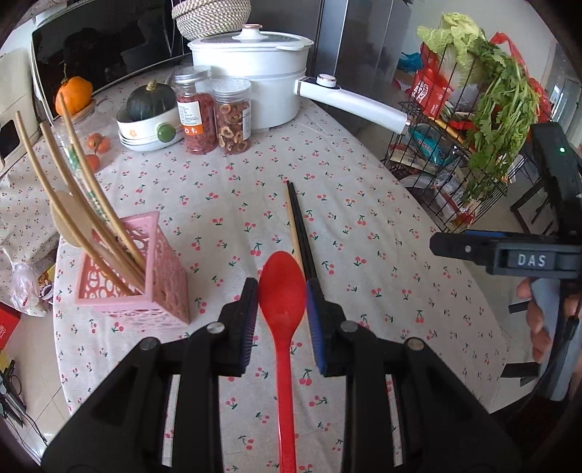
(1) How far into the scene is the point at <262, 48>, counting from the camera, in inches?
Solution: 9.8
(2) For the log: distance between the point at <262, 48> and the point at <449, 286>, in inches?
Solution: 17.0
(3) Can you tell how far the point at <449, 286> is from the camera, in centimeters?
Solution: 23.6
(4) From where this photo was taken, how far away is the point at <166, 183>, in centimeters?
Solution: 30.7
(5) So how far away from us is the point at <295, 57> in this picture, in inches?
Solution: 11.3
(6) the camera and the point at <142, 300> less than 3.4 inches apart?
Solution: nope
